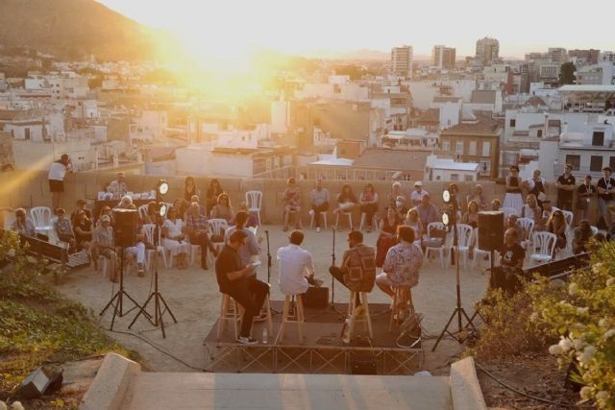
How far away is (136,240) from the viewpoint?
1126 cm

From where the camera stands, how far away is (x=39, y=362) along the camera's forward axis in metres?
6.42

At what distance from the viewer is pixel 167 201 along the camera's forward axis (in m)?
14.7

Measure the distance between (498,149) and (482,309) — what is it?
53959 millimetres

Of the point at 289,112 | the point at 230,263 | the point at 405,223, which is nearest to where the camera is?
the point at 230,263

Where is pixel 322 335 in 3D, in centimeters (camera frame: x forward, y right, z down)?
(809, 16, 144)

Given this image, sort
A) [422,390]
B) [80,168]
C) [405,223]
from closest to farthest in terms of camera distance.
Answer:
[422,390], [405,223], [80,168]

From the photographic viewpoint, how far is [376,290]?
34.6ft

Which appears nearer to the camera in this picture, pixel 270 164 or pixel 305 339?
pixel 305 339

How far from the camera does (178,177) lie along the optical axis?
14984 millimetres

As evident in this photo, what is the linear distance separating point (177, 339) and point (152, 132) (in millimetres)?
54921

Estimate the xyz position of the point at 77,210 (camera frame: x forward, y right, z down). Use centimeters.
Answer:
(1182, -371, 9)

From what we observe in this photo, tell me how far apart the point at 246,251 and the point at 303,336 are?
5.15ft

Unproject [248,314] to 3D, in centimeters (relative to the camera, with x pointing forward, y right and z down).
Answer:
(775, -63, 116)

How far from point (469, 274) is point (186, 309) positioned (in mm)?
4407

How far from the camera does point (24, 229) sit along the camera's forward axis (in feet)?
36.6

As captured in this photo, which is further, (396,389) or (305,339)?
(305,339)

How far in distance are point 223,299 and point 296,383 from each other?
178 cm

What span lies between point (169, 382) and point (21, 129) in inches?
1634

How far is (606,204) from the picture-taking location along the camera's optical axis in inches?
519

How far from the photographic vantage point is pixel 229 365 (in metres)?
7.85

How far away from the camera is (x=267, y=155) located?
4038cm

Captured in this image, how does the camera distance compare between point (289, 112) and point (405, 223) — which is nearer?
point (405, 223)
